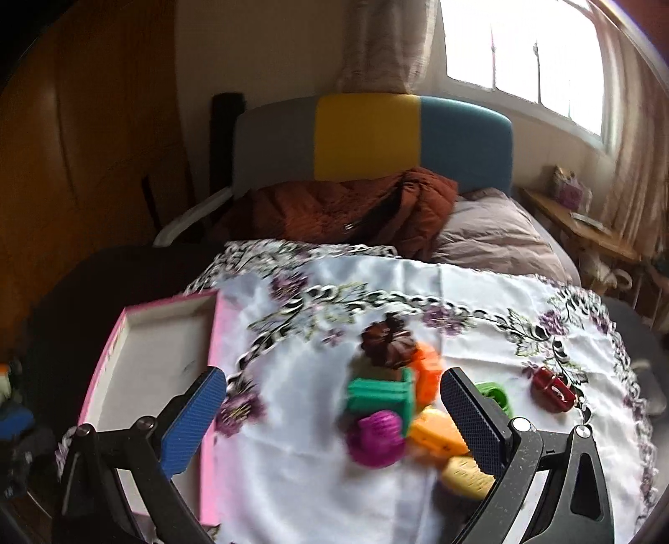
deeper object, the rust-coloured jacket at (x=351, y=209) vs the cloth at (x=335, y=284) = rust-coloured jacket
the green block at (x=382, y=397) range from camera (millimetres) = 208
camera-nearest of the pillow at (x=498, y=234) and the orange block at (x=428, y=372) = orange block
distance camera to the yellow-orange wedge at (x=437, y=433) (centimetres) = 18.5
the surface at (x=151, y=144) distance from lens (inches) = 35.3
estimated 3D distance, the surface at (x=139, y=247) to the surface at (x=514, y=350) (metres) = 0.868
